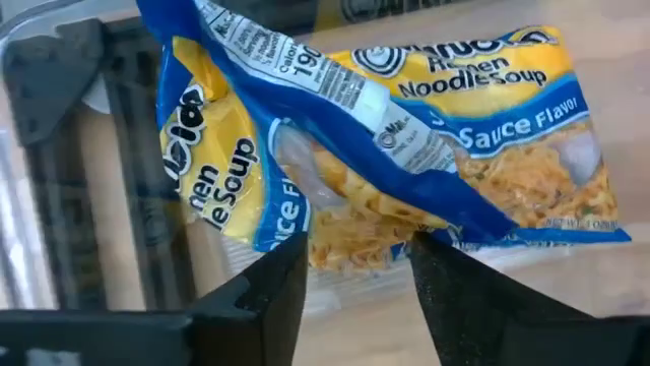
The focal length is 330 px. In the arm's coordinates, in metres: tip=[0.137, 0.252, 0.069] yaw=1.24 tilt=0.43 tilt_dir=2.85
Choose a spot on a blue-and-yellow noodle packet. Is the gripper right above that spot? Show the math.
Blue-and-yellow noodle packet: at (428, 137)
Where the gripper would land: (358, 243)
Error right in the image ≈ 0.021 m
Error up in the image ≈ 0.032 m
Image right, in the arm's axes = (cos(yaw), sin(yaw)) = (cos(1.24), sin(1.24)) = (0.325, 0.946)
Image up, in the arm's axes = (-sin(yaw), cos(yaw)) = (-0.946, 0.325)
Move = error right * image right + error up * image up = 0.021 * (0.325, 0.946) + 0.032 * (-0.946, 0.325) = (-0.023, 0.030) m
New position = tip + move = (0.137, 0.252) + (-0.023, 0.030) = (0.114, 0.282) m
Length of the move = sqrt((-0.023)^2 + 0.030^2) = 0.038 m
Lined up (within 0.02 m)? 0.038 >= 0.02, so no
